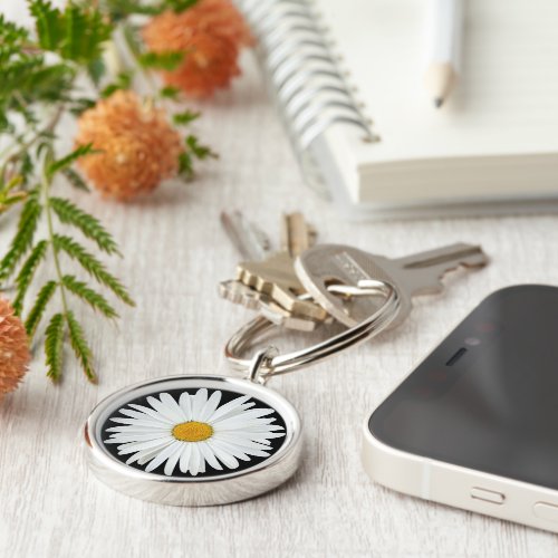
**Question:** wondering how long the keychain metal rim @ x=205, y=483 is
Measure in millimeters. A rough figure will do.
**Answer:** 38

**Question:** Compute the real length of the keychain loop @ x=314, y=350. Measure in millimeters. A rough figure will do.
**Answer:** 35

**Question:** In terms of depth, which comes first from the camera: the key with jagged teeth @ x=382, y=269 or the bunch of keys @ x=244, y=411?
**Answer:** bunch of keys

